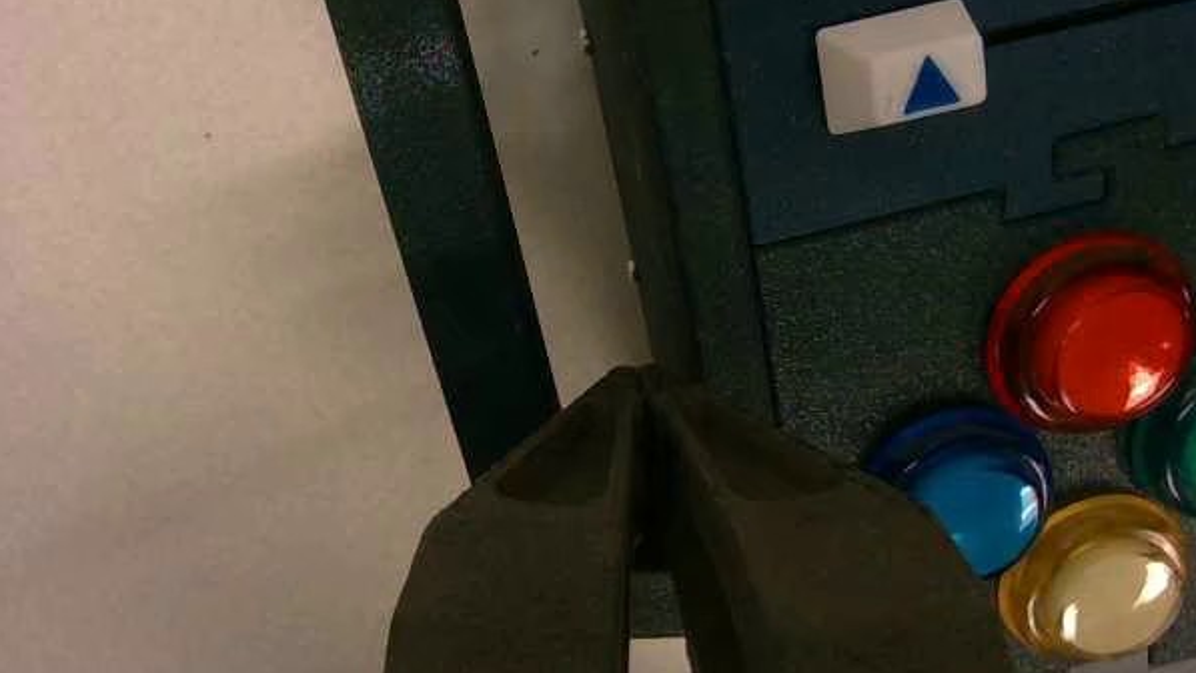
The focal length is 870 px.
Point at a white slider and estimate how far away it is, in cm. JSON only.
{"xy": [900, 69], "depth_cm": 10.8}
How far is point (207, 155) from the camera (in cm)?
20.3
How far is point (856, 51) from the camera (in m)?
0.109
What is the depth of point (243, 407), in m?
0.222
